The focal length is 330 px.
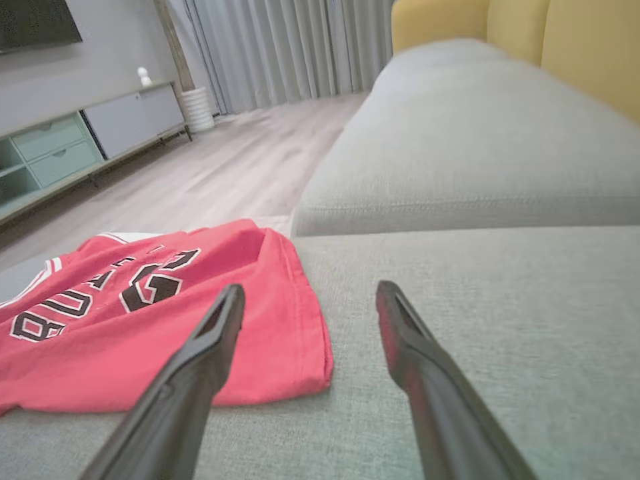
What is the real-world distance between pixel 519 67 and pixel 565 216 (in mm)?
828

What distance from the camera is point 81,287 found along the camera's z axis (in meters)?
0.313

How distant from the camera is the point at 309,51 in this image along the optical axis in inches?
128.01

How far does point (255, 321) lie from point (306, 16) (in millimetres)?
3575

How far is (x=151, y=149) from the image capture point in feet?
9.589

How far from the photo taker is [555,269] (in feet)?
0.794

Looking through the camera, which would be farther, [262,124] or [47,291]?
[262,124]

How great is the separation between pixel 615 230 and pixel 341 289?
242 mm

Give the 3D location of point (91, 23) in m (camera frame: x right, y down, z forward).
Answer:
(-1.652, -1.575, 2.366)

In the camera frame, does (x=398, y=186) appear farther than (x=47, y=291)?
Yes

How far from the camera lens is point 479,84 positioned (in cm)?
87.1

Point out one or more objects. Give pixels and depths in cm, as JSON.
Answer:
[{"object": "garment", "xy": [111, 333], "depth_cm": 23.9}, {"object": "grey sofa seat", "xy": [499, 146], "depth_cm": 50.0}]

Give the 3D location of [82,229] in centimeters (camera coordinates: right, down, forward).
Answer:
(-119.0, -5.3, 159.0)

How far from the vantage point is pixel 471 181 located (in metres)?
0.457

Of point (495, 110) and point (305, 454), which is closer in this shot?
point (305, 454)

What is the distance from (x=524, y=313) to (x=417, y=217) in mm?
272

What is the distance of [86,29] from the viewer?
2.325 meters

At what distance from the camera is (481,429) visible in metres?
0.060
